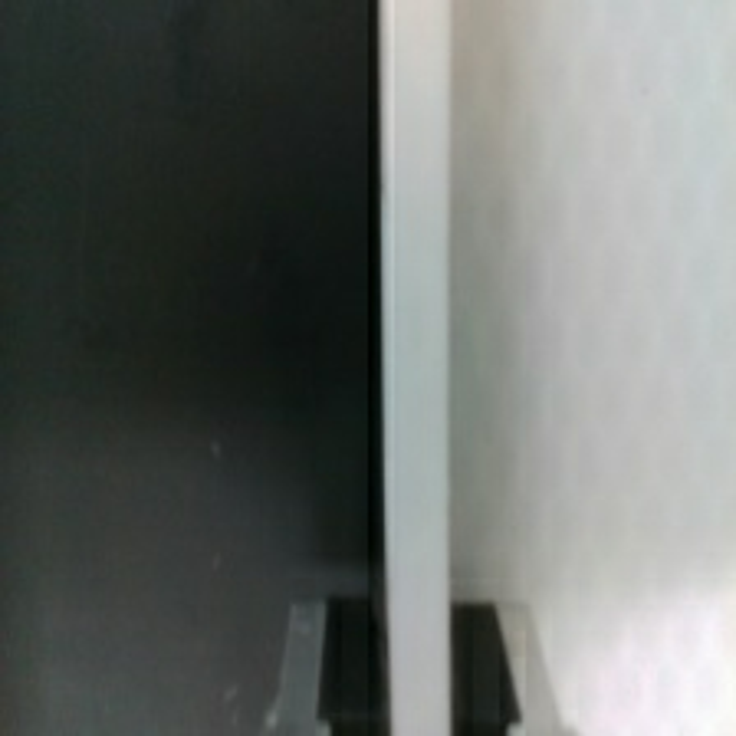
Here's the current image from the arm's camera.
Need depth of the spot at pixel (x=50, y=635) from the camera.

Maybe 4.1 inches.

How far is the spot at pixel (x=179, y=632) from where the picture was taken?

It's about 4.1 inches away.

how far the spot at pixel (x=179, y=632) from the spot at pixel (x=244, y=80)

Just about 2.4 inches.

